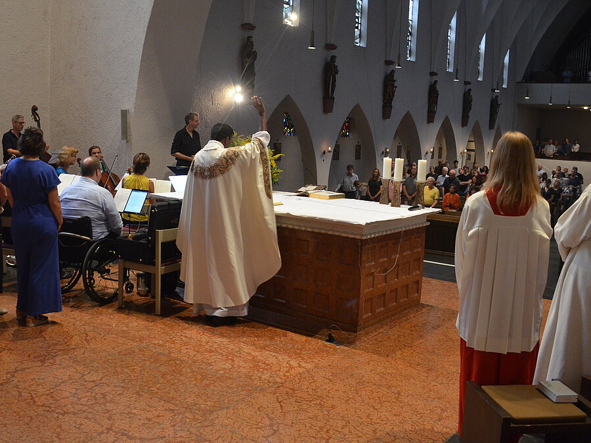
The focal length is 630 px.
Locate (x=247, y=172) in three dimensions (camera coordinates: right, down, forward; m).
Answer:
(-0.40, -0.41, 5.23)

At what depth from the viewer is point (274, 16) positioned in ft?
42.9

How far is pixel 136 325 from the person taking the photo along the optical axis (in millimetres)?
5089

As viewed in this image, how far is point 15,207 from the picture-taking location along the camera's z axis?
4756mm

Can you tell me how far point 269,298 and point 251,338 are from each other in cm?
77

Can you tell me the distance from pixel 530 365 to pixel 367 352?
1531mm

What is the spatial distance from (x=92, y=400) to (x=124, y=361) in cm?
64

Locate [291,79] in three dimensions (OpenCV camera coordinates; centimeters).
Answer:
(-9, -312, 1389)

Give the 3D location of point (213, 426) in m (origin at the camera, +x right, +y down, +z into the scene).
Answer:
(-0.43, 1.08, 3.33)

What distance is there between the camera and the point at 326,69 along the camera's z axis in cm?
1497

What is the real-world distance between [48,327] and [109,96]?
5.57 meters

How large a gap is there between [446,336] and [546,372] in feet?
5.66

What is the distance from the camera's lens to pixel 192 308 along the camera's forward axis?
567 cm

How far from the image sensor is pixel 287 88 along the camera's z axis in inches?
544

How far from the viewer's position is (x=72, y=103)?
9926 millimetres

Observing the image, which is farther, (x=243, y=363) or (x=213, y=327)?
(x=213, y=327)

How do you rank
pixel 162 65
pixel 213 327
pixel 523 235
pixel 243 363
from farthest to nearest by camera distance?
pixel 162 65, pixel 213 327, pixel 243 363, pixel 523 235

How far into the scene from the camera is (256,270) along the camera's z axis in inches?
209

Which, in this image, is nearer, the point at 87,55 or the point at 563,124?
the point at 87,55

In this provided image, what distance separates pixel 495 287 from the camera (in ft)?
10.3

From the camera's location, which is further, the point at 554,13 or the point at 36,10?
the point at 554,13

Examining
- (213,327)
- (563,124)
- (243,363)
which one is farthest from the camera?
(563,124)

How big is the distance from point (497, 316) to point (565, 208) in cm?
1271
